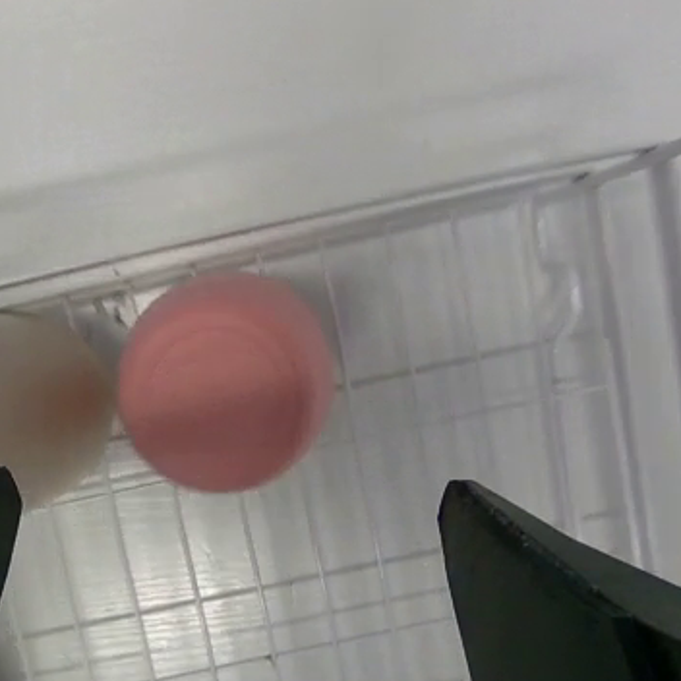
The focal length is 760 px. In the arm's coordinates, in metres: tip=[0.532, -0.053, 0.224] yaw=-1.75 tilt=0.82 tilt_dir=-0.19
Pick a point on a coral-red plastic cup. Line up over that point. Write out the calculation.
Coral-red plastic cup: at (227, 389)
Going straight down, the gripper lands at: (235, 458)
Gap right in the picture ~ -0.002 m
Gap up in the picture ~ 0.019 m
Picture right, in the arm's axes = (cos(yaw), sin(yaw)) = (cos(-1.75), sin(-1.75)) = (-0.178, -0.984)
Picture up, in the arm's axes = (-sin(yaw), cos(yaw)) = (0.984, -0.178)
Move = gap right * picture right + gap up * picture up = -0.002 * (-0.178, -0.984) + 0.019 * (0.984, -0.178) = (0.019, -0.001) m
New position = tip + move = (0.532, -0.053) + (0.019, -0.001) = (0.551, -0.054) m
Distance to move = sqrt(0.019**2 + (-0.001)**2) = 0.019 m
Lined up to begin with (within 0.02 m)? 0.019 < 0.02, so yes
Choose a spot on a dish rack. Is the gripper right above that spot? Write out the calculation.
Dish rack: at (223, 676)
Going straight down, the gripper lands at: (235, 458)
Gap right in the picture ~ -0.011 m
Gap up in the picture ~ -0.129 m
Picture right, in the arm's axes = (cos(yaw), sin(yaw)) = (cos(-1.75), sin(-1.75)) = (-0.178, -0.984)
Picture up, in the arm's axes = (-sin(yaw), cos(yaw)) = (0.984, -0.178)
Move = gap right * picture right + gap up * picture up = -0.011 * (-0.178, -0.984) + (-0.129) * (0.984, -0.178) = (-0.125, 0.034) m
New position = tip + move = (0.532, -0.053) + (-0.125, 0.034) = (0.407, -0.019) m
Distance to move = sqrt((-0.125)**2 + 0.034**2) = 0.130 m
Lined up (within 0.02 m)? 0.130 >= 0.02, so no
